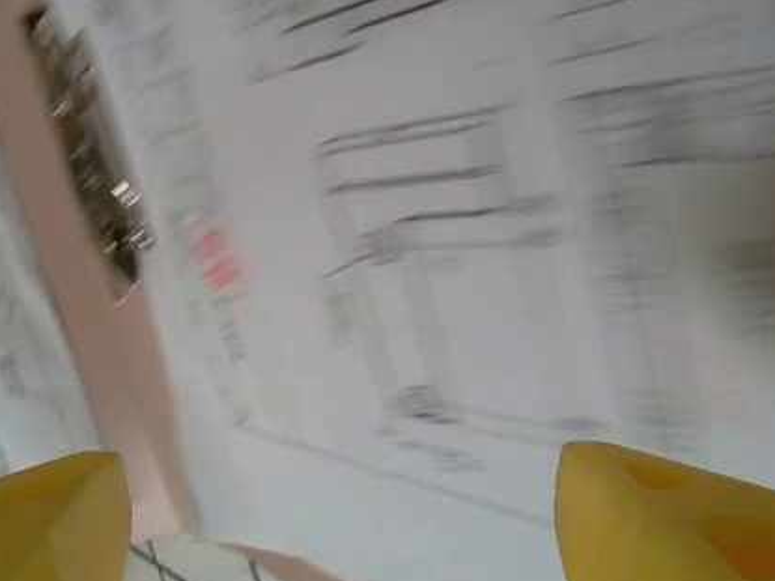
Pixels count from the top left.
Q: In a right-to-left scan of the image, is the clip met before or after the midpoint?
A: after B: before
A: A: after
Q: If the gripper needs to reach the clip, does it go right or left from the camera's viewpoint?
A: left B: right
A: A: left
